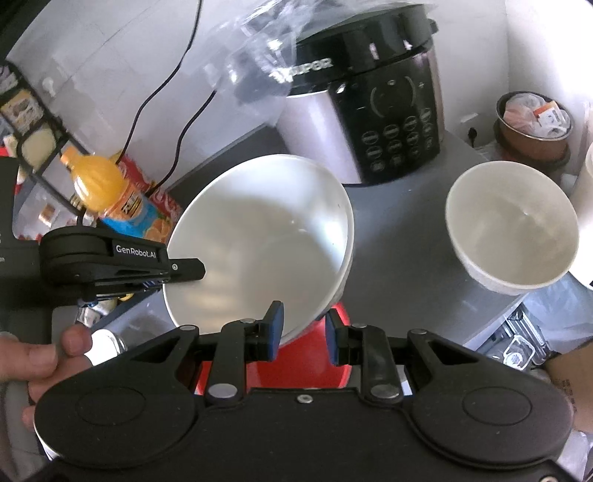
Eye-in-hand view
**Question:** Range to point (88, 192)? Give it in cm.
**Answer:** 32.2 centimetres.

**Question:** i need the depth for the black rice cooker near (374, 111)
Give it in cm.
**Answer:** The camera is 26.7 centimetres from the black rice cooker near (374, 111).

**Question:** in the picture how much farther away point (150, 182) is than point (489, 414)
Give it in cm.
**Answer:** That's about 46.1 centimetres.

**Question:** Please determine how far apart the black rice cooker near (374, 111) and point (150, 182) are. Give it in cm.
**Answer:** It's about 46.2 centimetres.

**Question:** Let me know the depth of point (447, 179). Give it in cm.
**Answer:** The camera is 35.3 centimetres from point (447, 179).

**Question:** Guess how far point (294, 119) is from the lens. Give it in cm.
**Answer:** Depth: 31.4 centimetres.

